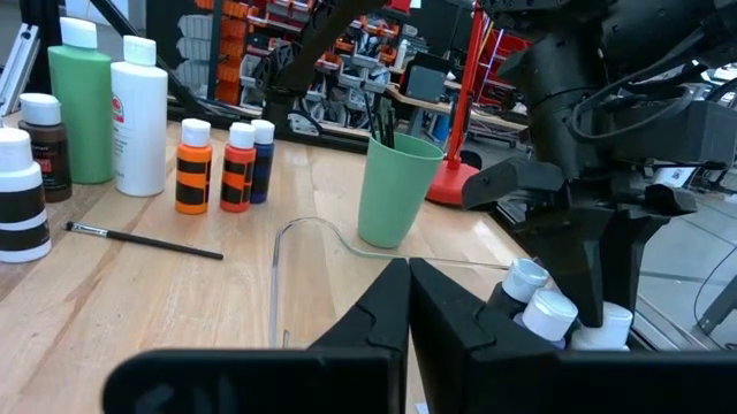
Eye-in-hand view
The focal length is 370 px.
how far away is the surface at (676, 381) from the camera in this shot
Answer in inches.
1.4 in or so.
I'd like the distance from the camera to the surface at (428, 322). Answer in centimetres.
It's roughly 8.0 cm from the lens.
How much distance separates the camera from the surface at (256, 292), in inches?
The depth is 12.8 in.
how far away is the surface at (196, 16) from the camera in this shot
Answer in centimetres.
About 224.0 cm from the camera.
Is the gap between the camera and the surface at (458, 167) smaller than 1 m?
yes
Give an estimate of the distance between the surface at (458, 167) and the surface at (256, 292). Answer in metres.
Just about 0.432 m.
